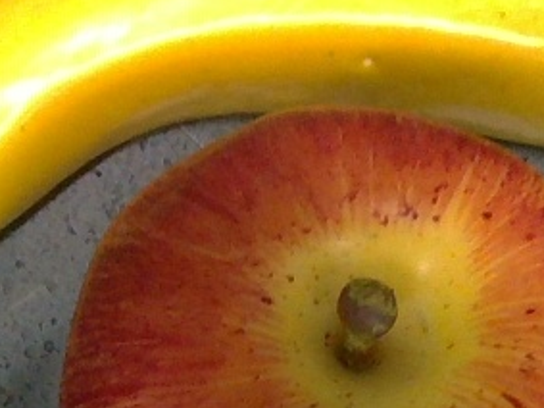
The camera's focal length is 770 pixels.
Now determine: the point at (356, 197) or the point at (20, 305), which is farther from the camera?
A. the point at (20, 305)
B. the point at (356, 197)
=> A. the point at (20, 305)
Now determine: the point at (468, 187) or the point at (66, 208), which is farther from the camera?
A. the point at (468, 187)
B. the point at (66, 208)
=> B. the point at (66, 208)
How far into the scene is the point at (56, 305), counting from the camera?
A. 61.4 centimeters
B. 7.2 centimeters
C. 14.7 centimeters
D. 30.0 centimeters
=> C. 14.7 centimeters
